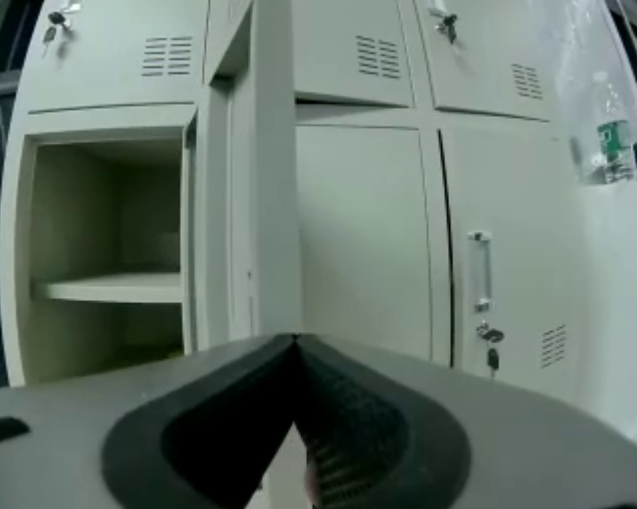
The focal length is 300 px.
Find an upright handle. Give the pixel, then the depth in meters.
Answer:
(483, 271), 0.405 meters

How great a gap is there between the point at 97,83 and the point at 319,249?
0.37 meters

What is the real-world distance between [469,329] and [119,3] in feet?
2.27

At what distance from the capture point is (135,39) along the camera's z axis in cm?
30.0

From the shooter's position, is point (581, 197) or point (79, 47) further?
point (581, 197)

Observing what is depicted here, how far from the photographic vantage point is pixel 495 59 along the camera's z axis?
39.9 centimetres

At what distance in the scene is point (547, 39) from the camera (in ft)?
1.40

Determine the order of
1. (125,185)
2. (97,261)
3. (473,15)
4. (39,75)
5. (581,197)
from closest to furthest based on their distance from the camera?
1. (39,75)
2. (473,15)
3. (581,197)
4. (97,261)
5. (125,185)

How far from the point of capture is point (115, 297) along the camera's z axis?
35.2 centimetres

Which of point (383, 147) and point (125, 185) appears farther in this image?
point (125, 185)

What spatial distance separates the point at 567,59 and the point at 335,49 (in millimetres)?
521

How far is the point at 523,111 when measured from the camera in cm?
41.3

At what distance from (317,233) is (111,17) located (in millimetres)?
430

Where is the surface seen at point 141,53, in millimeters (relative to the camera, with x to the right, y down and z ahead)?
(-238, -259, 304)

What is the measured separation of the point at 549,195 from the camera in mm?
429

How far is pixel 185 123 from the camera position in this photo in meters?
0.33

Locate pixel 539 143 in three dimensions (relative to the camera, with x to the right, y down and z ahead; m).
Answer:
(0.375, -0.168, 0.421)

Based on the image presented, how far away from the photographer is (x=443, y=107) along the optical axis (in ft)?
1.26

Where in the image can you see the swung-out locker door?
(253, 169)
